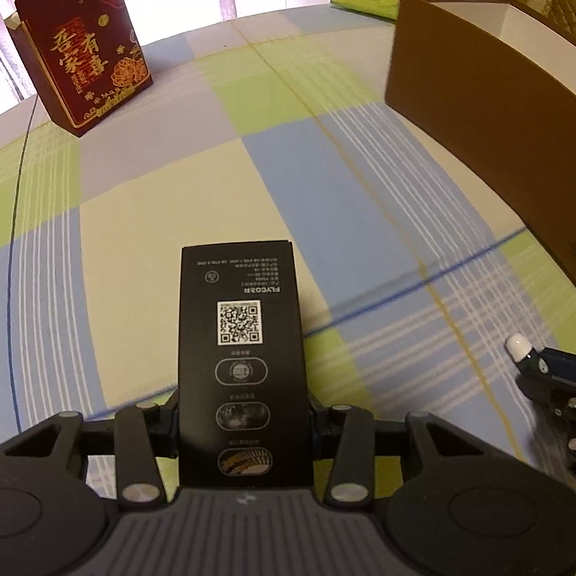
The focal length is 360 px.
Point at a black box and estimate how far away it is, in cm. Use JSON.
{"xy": [241, 344], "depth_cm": 12.3}
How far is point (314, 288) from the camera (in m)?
0.21
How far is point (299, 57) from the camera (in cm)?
32.1
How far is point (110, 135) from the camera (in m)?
0.29
